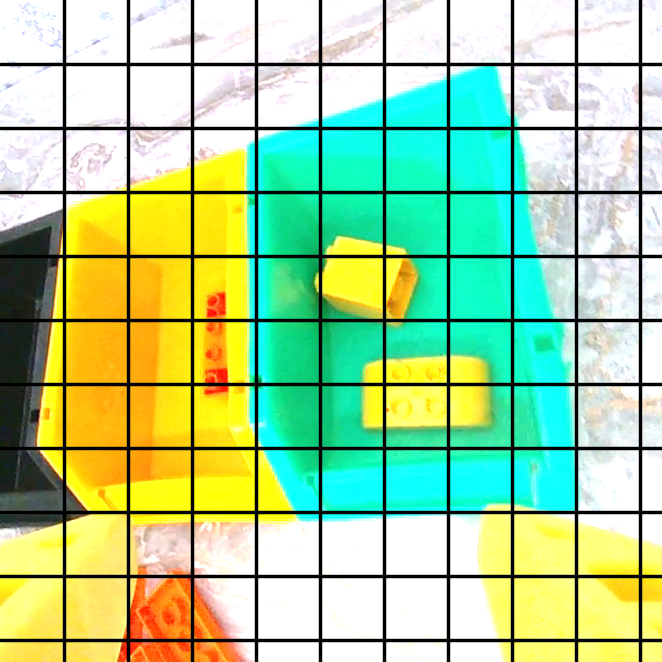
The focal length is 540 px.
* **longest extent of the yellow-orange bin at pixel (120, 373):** 18.1 centimeters
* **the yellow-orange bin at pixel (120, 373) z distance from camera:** 31.8 centimeters
